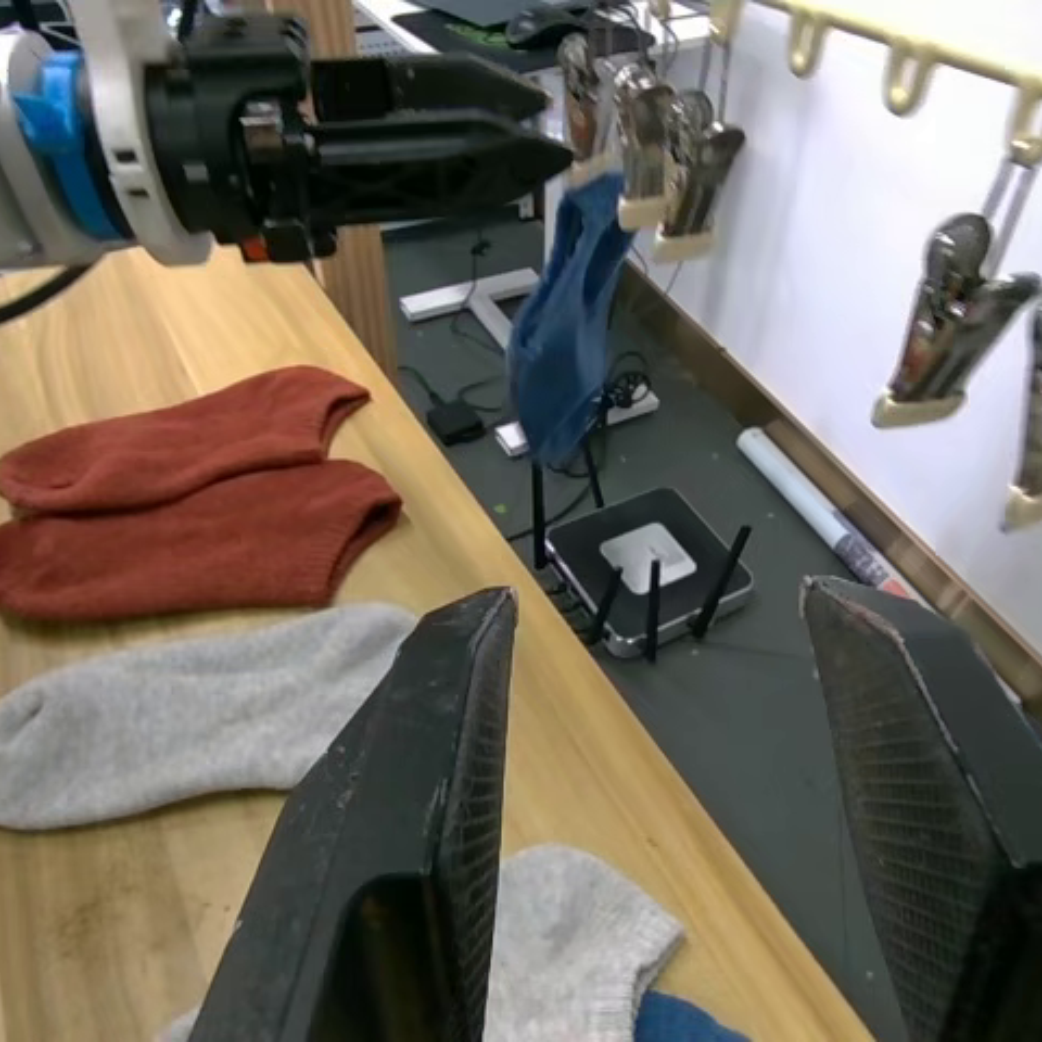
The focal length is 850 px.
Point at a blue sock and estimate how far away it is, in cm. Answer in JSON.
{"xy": [671, 1010], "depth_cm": 27.1}
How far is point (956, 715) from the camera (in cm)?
6.8
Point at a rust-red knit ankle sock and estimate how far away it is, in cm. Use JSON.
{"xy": [276, 417], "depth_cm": 48.1}
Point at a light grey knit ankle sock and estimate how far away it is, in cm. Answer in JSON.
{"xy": [142, 728], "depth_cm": 34.0}
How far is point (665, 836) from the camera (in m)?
0.332
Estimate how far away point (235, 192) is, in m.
0.237
